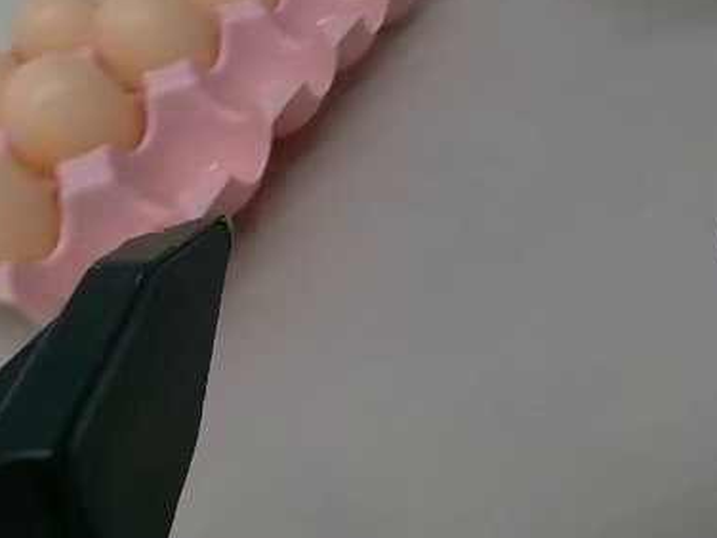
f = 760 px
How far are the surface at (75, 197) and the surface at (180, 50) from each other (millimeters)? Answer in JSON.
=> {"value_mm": 72}
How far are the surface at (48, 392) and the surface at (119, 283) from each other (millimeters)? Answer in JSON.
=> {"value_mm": 14}
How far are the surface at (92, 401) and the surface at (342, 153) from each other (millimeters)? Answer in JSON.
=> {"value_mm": 215}
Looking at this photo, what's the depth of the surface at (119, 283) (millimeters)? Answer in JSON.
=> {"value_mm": 76}
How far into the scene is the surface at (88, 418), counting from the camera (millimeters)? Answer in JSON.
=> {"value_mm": 63}
